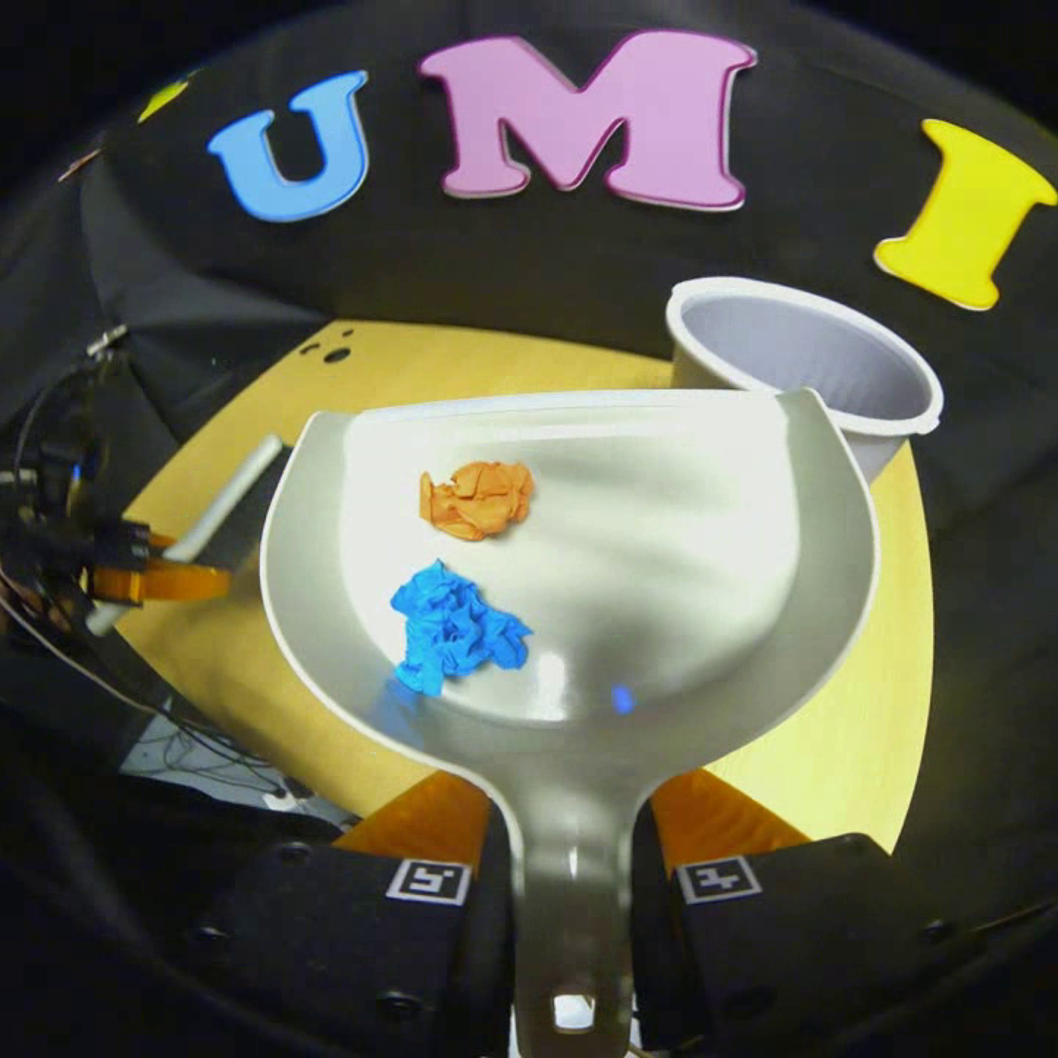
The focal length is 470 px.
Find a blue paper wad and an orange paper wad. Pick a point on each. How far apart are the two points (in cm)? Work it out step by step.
Blue paper wad: at (454, 629), depth ≈ 15.7 cm
Orange paper wad: at (476, 500), depth ≈ 17.5 cm
Offset across the image ≈ 5.2 cm
Depth offset = 17.5 - 15.7 = 1.8 cm
Straight-line distance = √(offset across the image² + depth offset²) = √(5.2² + 1.8²) = 5.5 cm
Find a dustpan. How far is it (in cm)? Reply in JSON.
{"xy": [653, 588], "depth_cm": 16.5}
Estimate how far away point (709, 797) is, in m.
0.098
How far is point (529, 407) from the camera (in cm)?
17.7
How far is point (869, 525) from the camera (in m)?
0.128
